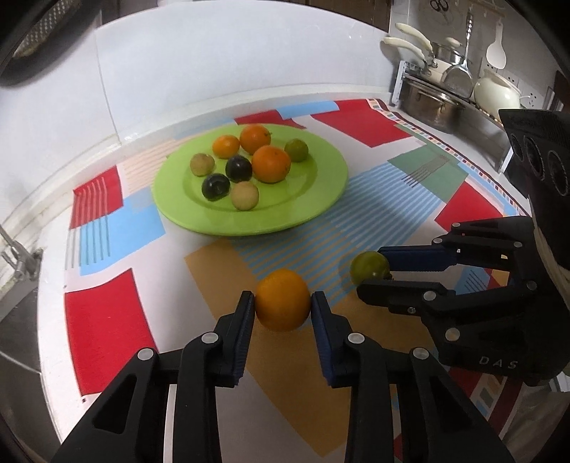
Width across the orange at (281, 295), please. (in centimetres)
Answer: Around 3.0 cm, I'd say.
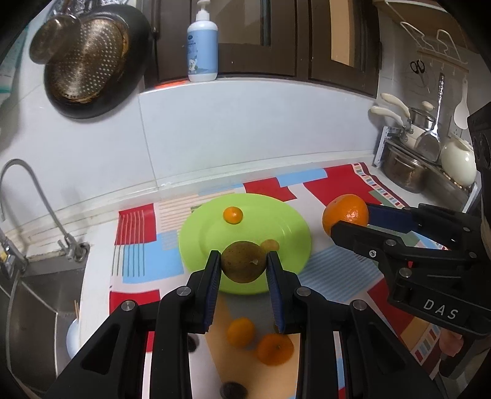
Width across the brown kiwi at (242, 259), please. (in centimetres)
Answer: Around 2.7 cm, I'd say.
